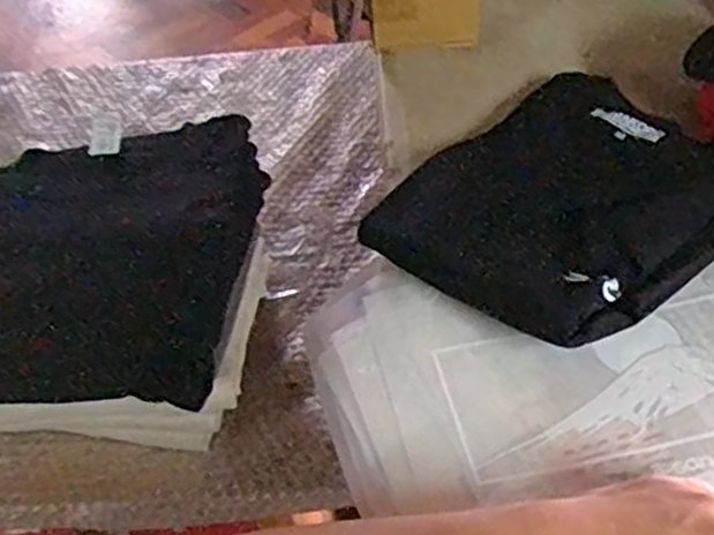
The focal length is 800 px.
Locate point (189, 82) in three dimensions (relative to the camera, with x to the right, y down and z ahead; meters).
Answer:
(-0.213, -0.235, 1.027)

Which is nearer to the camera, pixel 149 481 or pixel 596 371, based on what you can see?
pixel 596 371

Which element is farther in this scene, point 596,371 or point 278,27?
point 278,27

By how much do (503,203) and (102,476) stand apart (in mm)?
372

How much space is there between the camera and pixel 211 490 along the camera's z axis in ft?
1.99

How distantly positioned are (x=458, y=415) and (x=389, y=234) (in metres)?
0.16

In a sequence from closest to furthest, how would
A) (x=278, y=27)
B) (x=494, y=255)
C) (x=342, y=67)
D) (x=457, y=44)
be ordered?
(x=494, y=255)
(x=457, y=44)
(x=342, y=67)
(x=278, y=27)

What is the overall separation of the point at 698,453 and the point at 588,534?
140 mm

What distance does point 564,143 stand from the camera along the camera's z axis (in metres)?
0.64

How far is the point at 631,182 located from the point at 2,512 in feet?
1.78

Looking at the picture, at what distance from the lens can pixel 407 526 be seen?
405mm

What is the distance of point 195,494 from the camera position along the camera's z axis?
606mm

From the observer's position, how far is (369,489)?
1.597 ft

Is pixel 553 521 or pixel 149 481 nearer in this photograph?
pixel 553 521

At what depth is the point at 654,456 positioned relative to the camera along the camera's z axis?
0.48 m

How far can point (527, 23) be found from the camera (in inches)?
32.59

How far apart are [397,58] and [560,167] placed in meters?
0.26

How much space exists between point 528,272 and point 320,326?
0.525 ft

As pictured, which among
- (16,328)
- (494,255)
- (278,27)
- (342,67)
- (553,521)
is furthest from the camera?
(278,27)

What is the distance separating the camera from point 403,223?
1.988 feet

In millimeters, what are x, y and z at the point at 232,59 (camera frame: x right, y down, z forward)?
(-164, -274, 1064)

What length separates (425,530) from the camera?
399 mm

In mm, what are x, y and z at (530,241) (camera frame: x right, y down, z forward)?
(125, -19, 577)
